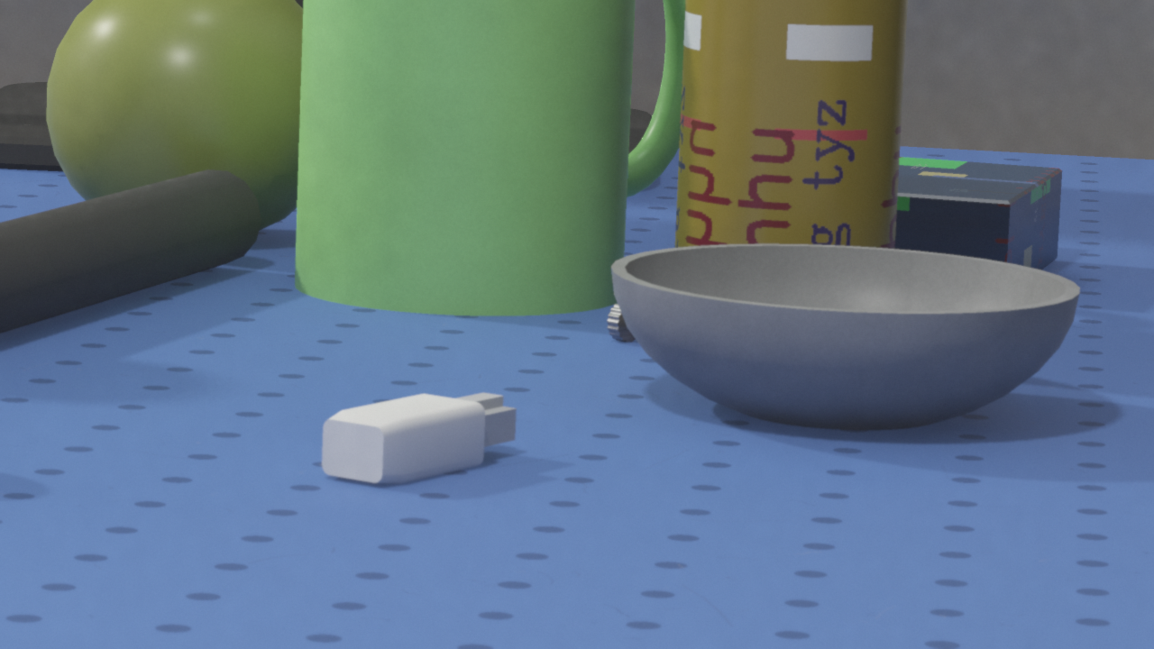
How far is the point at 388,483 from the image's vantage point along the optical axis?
87.0 cm

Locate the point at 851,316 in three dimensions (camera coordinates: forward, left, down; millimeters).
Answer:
(920, -57, -2)

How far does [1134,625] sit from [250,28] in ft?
1.497

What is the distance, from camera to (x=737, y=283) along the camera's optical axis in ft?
3.320

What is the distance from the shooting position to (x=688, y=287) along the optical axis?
1.003 meters

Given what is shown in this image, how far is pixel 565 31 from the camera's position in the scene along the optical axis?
108.8 centimetres

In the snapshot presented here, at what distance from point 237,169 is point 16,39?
0.489m

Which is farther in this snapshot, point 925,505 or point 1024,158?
point 1024,158

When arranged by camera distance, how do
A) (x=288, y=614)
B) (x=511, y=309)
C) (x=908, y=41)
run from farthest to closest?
(x=908, y=41), (x=511, y=309), (x=288, y=614)

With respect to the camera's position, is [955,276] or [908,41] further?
[908,41]

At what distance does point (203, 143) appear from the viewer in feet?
3.811

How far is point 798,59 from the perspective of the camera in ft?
3.405

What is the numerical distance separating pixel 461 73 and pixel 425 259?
0.153ft

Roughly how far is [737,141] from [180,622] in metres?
0.332

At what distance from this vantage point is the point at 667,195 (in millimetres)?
1344

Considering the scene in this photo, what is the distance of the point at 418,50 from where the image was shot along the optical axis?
1082mm

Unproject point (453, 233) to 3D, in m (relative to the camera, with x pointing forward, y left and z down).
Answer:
(1.087, 0.030, -0.022)
